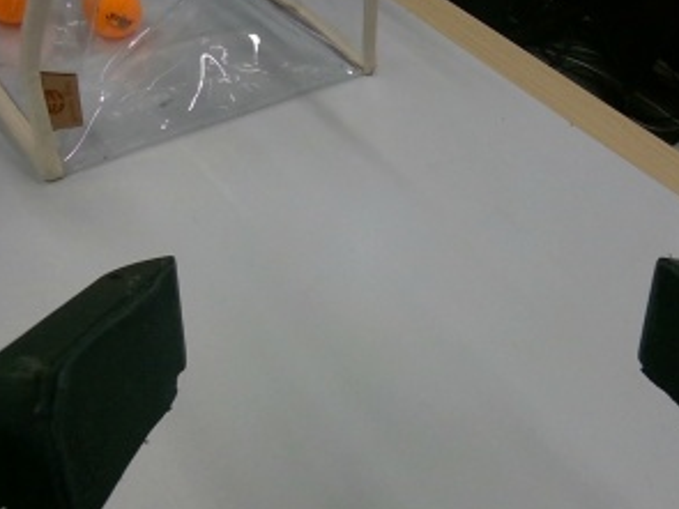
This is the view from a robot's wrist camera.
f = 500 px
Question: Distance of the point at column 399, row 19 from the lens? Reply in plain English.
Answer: From the viewpoint of this photo, the point at column 399, row 19 is 466 mm away.

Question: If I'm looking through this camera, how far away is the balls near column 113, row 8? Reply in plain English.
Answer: From where the picture was taken, the balls near column 113, row 8 is about 367 mm away.

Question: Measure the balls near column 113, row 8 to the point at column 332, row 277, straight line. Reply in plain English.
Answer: As the crow flies, the balls near column 113, row 8 to the point at column 332, row 277 is 266 mm.

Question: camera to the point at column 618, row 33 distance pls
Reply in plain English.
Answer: From the viewpoint of this photo, the point at column 618, row 33 is 1537 mm away.

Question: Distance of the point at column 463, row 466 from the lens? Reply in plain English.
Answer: Seen from the camera, the point at column 463, row 466 lies at a depth of 220 mm.

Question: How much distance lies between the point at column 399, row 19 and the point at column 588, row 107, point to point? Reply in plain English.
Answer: Going straight from the point at column 399, row 19 to the point at column 588, row 107 covers 196 mm.

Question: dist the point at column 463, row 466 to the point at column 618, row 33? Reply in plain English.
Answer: The real-world distance between the point at column 463, row 466 and the point at column 618, row 33 is approximately 1758 mm.

